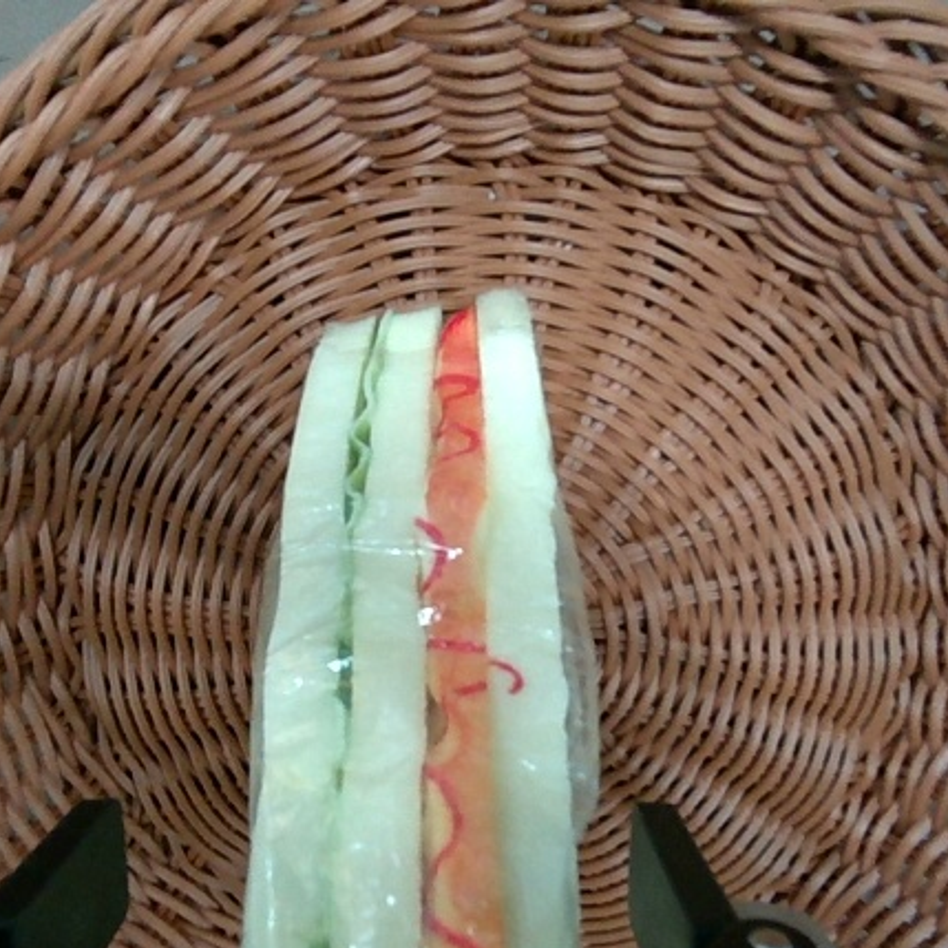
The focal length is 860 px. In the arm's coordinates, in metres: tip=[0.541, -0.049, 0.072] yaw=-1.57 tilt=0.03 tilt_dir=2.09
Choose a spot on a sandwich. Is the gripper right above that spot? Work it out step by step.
Sandwich: pixel (423, 774)
Going straight down, the gripper lands at: (384, 816)
Offset right in the image ≈ 0.009 m
Offset up in the image ≈ 0.024 m
Image right, in the arm's axes = (cos(yaw), sin(yaw)) = (cos(-1.57), sin(-1.57)) = (0.001, -1.000)
Image up, in the arm's axes = (-sin(yaw), cos(yaw)) = (1.000, 0.001)
Move = offset right × image right + offset up × image up = 0.009 × (0.001, -1.000) + 0.024 × (1.000, 0.001) = (0.024, -0.009) m
Goal = tip + move = (0.541, -0.049) + (0.024, -0.009) = (0.565, -0.058) m
Length of the move = √(0.024² + (-0.009)²) = 0.026 m
Lined up (within 0.02 m)? 0.026 ≥ 0.02, so no
